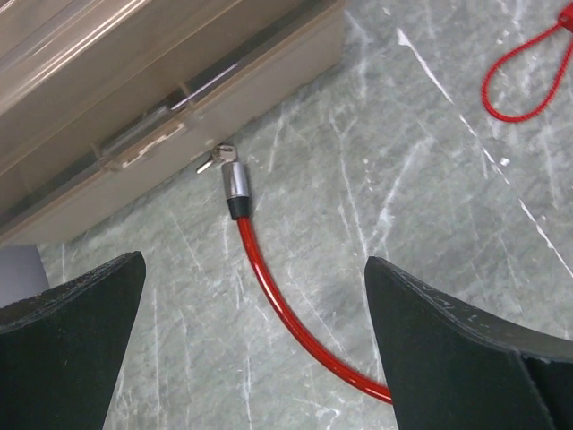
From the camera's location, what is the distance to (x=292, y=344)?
391mm

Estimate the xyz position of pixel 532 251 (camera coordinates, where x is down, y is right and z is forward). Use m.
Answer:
(0.033, 0.221, 0.356)

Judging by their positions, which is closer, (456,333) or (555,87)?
(456,333)

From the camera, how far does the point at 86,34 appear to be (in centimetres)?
25.2

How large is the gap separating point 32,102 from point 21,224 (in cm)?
15.2

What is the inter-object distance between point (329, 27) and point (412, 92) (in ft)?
0.381

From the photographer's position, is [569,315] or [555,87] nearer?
[569,315]

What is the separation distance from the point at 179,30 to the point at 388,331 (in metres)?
0.260

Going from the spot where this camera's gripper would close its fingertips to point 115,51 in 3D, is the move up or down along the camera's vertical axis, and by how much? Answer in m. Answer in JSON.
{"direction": "up", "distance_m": 0.134}

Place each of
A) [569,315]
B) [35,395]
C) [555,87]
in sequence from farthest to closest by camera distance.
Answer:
[555,87], [569,315], [35,395]

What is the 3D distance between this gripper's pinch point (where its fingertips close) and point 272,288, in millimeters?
254

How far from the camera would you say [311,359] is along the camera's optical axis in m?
0.384

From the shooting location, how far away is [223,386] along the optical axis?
400 mm

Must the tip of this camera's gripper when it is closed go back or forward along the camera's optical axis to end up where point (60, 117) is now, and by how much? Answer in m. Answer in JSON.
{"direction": "forward", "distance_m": 0.142}

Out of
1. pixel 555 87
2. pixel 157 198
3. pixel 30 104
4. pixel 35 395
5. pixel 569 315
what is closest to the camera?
pixel 35 395

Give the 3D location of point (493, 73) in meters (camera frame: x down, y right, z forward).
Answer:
(-0.139, 0.203, 0.387)

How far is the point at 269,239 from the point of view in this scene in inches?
16.24

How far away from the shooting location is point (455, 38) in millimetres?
400

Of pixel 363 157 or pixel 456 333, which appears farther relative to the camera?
pixel 363 157

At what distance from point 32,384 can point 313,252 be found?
0.332 m

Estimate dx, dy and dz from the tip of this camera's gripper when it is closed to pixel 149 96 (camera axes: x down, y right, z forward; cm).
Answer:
(-11.9, -10.4, 17.3)

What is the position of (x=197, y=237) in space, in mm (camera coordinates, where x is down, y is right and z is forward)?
(26, -101, 432)

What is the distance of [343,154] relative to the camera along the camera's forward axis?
0.408 metres

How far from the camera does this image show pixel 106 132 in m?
0.332

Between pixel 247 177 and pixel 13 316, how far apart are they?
0.353 metres

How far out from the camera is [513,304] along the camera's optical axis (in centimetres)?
35.3
